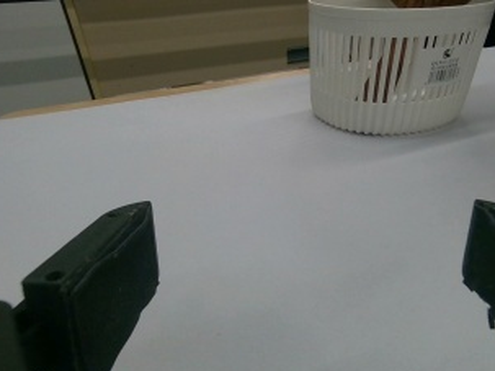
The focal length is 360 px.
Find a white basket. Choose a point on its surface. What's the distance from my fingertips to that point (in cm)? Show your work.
Where the fingertips would meet: pixel (301, 219), depth: about 11.4 cm
White basket: pixel (394, 54), depth: about 26.6 cm
Forward = object depth - fingertip depth = 26.6 - 11.4 = 15.2 cm
Right of the fingertips: about 8.3 cm
Down from the fingertips: about -11.4 cm
Total distance = sqrt(forward^2 + right^2 + down^2) = sqrt(15.2^2 + 8.3^2 + (-11.4)^2) = 20.7 cm
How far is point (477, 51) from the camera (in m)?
0.290
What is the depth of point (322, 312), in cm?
16.2
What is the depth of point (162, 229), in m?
0.216
